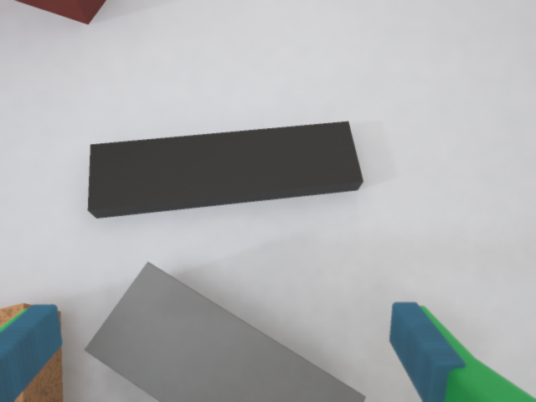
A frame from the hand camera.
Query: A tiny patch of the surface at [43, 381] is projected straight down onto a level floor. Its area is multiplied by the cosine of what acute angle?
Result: 90°
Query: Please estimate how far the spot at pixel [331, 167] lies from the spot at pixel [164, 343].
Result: 0.10 meters
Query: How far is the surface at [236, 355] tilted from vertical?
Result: 90°
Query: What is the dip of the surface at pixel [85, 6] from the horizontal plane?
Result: 90°
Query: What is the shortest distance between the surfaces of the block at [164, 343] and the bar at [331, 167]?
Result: 0.03 meters
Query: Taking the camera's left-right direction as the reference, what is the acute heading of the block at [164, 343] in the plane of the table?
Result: 30°
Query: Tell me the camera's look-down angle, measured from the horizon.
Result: 68°
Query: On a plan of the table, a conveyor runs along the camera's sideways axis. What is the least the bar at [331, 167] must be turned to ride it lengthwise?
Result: 8°
